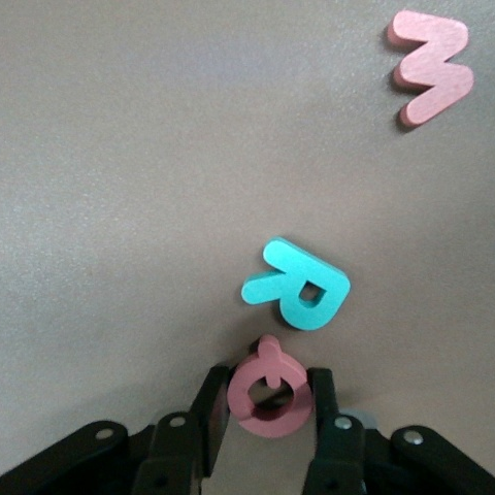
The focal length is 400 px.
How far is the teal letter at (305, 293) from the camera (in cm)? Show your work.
Actual size ≈ 2.9 cm
Edge pixels: (267, 272), (337, 311)
Size in the image = √((337 - 267)² + (311 - 272)²) = 80 px
Distance = focal length · actual size / size in the image = 400 · 2.9 / 80 = 14.5 cm
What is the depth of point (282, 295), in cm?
14.4
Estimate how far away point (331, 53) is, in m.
0.136
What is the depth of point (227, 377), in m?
0.154
